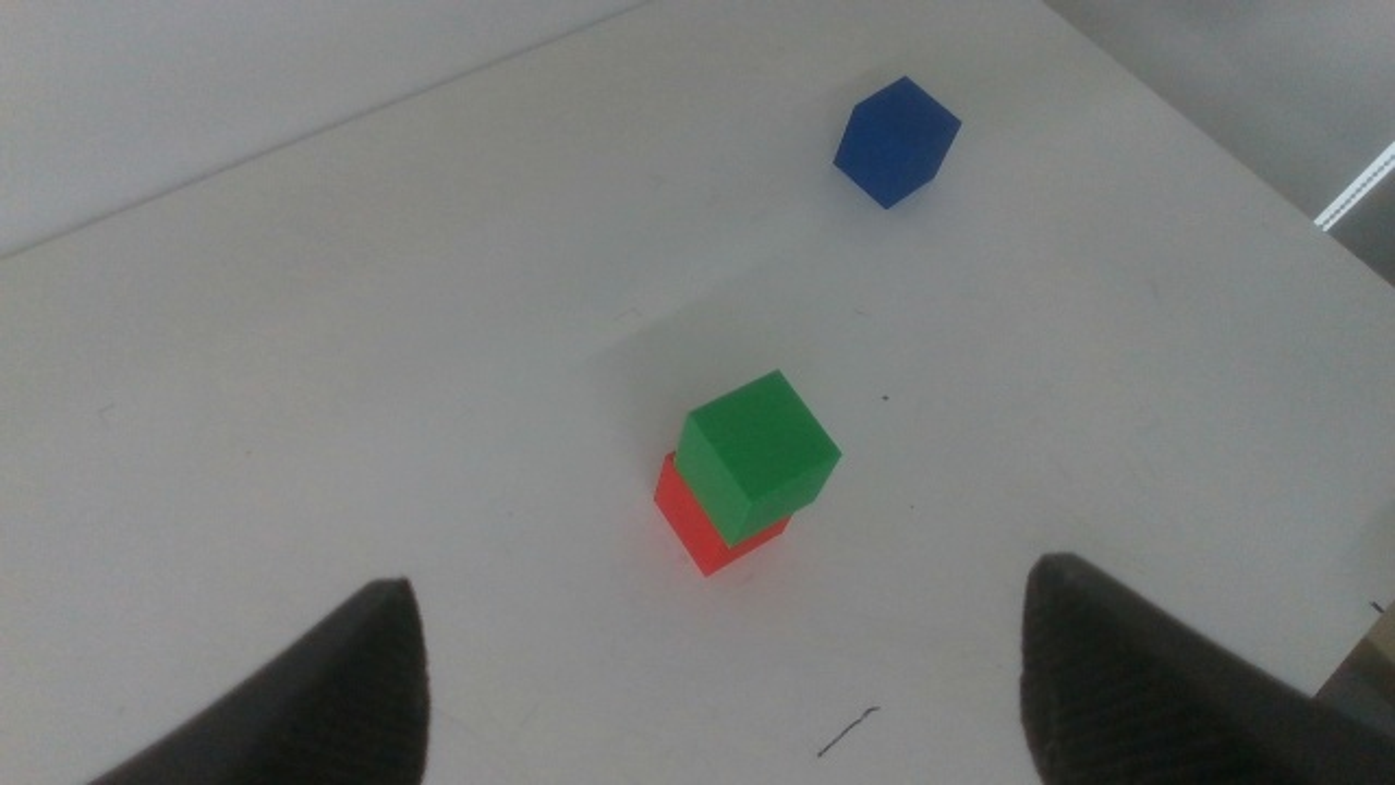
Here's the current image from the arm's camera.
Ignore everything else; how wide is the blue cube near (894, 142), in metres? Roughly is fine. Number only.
0.07
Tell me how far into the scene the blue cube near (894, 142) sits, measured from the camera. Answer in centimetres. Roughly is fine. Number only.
62
